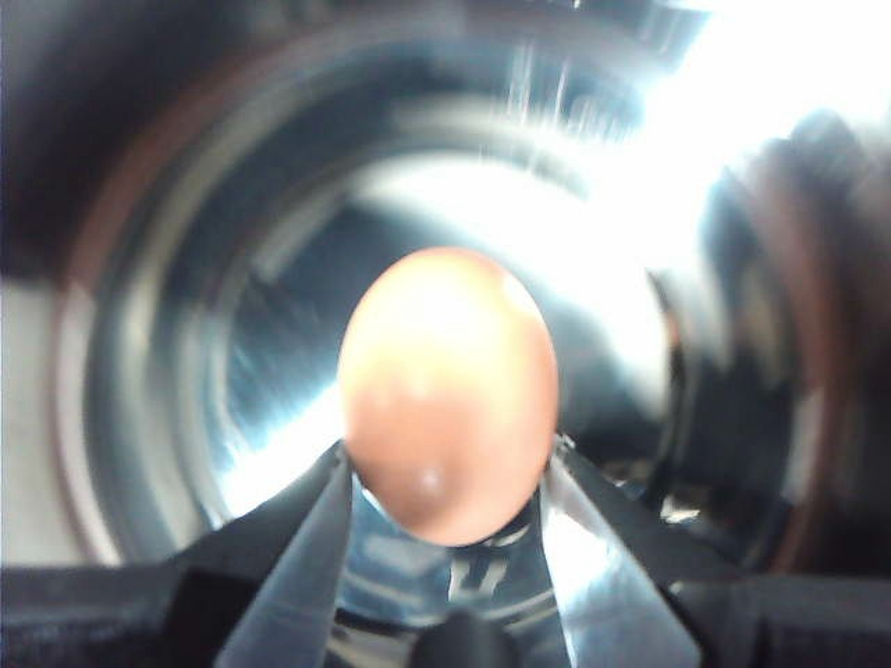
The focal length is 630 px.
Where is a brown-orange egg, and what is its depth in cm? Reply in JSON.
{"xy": [447, 375], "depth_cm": 10.1}
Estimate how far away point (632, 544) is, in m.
0.079
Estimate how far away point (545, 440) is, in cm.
11.0
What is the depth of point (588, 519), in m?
0.092
